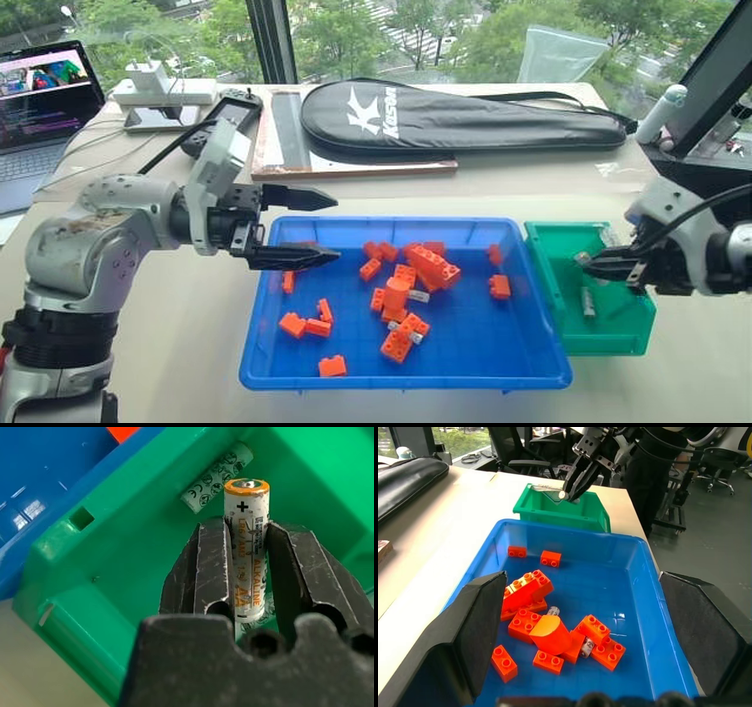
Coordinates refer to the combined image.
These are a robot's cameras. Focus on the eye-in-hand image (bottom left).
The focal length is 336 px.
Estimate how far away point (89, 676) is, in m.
0.122
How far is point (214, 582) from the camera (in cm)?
6.8
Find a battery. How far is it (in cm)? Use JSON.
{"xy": [245, 540], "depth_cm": 10.7}
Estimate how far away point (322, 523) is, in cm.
21.3
